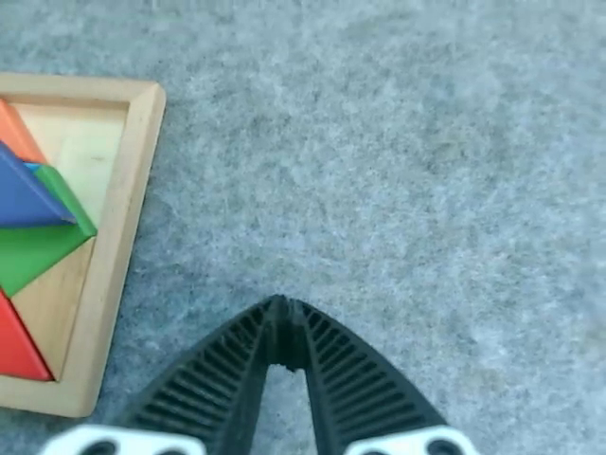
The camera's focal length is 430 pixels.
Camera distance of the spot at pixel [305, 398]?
about 13.9 cm
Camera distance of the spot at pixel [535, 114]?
about 15.7 cm
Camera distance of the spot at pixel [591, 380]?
about 13.3 cm
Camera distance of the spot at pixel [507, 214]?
about 14.9 cm
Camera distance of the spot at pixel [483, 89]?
about 16.1 cm
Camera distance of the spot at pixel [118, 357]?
about 14.7 cm
